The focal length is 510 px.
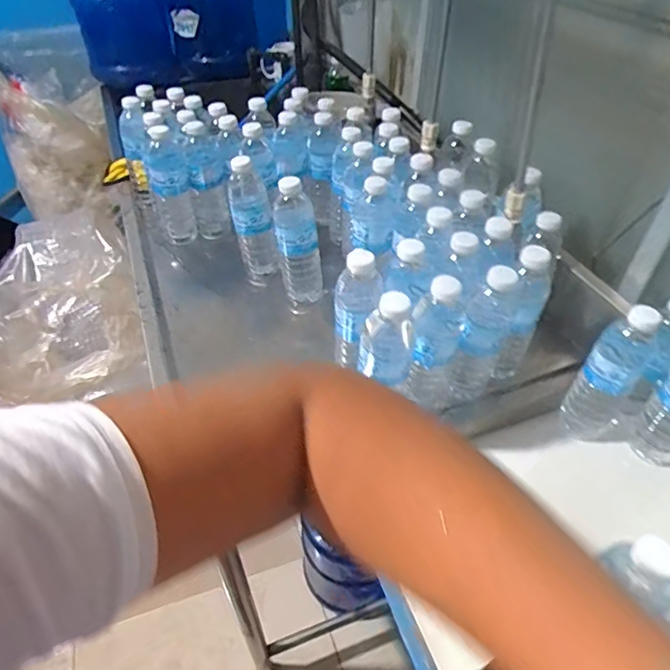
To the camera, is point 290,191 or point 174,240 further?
point 174,240

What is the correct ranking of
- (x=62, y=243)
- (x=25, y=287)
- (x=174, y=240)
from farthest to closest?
(x=62, y=243)
(x=25, y=287)
(x=174, y=240)

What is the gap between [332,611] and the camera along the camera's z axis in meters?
1.225

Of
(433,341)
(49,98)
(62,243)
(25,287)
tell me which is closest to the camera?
(433,341)

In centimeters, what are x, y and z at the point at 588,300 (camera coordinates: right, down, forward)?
(36.4, -5.0, 72.7)

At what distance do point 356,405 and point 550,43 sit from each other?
86.5 centimetres

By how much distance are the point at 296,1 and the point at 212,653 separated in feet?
5.082

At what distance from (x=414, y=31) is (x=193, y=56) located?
72.9 centimetres

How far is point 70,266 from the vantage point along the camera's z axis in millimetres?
1238

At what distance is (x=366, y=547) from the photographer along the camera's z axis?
205 millimetres

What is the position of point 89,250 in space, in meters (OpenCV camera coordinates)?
(-0.575, -0.197, 1.185)

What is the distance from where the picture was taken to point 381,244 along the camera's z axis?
74.5 cm

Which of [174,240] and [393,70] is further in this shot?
[393,70]

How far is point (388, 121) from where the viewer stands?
840 millimetres

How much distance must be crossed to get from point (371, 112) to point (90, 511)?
3.201 feet

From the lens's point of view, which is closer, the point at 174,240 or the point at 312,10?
the point at 174,240

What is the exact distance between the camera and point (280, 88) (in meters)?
1.440

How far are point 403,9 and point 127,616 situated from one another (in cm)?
155.3

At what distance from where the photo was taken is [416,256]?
57.8cm

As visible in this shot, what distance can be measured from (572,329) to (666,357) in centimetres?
16.9

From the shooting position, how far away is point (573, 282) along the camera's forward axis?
0.731 meters

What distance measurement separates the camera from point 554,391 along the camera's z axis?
26.88 inches

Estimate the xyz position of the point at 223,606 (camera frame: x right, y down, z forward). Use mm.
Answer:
(-270, 657, 1227)
